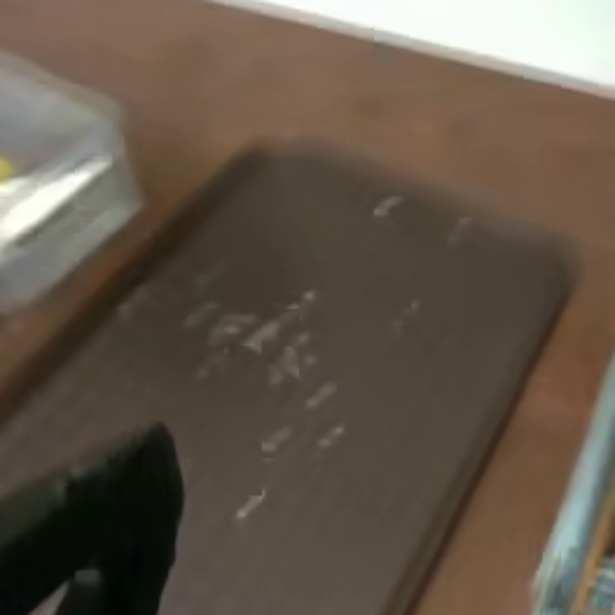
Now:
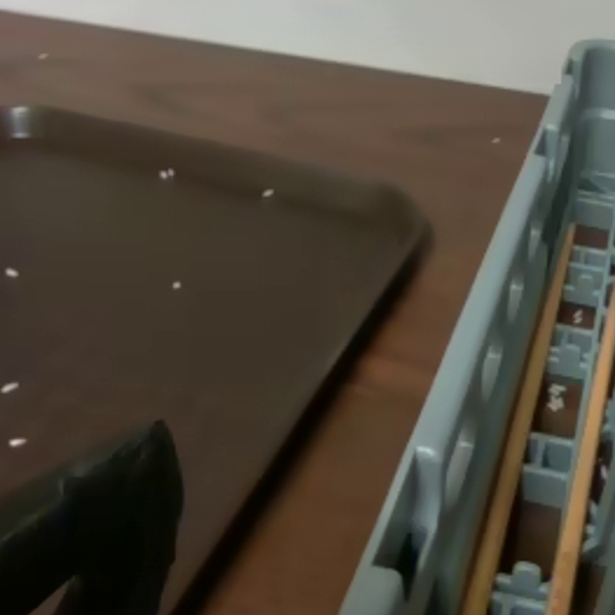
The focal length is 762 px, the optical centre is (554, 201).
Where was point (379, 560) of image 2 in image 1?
[545, 605]
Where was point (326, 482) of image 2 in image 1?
[504, 477]
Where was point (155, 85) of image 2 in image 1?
[372, 97]
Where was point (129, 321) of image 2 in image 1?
[383, 344]
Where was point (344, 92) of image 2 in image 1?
[513, 107]
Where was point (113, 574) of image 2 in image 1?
on the gripper
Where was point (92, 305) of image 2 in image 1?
[359, 328]
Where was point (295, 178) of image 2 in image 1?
[480, 215]
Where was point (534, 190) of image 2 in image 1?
out of view
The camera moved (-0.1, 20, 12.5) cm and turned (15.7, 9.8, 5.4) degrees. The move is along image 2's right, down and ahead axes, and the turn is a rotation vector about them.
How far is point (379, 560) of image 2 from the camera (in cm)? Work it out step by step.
Match in image 1: (545, 605)
Lens distortion: small
Without the rotation = (545, 605) rotated by (-15.7, -9.8, -5.4) degrees = (455, 942)
Disparity in y = 942 - 560 = 382 px
Pixels from centre = 942 - 201 = 741 px
Depth = (focal length * move down - pixels from centre * move ahead) / disparity = (762 * 20 - 741 * 12.5) / 382 = (15240 - 9262.5) / 382 = 5977.5 / 382 = 15.6 cm
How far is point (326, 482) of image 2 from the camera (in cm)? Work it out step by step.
Match in image 1: (504, 477)
Lens distortion: small
Without the rotation = (504, 477) rotated by (-15.7, -9.8, -5.4) degrees = (393, 770)
Disparity in y = 770 - 482 = 288 px
Pixels from centre = 770 - 201 = 569 px
Depth = (focal length * move down - pixels from centre * move ahead) / disparity = (762 * 20 - 569 * 12.5) / 288 = (15240 - 7112.5) / 288 = 8127.5 / 288 = 28.2 cm
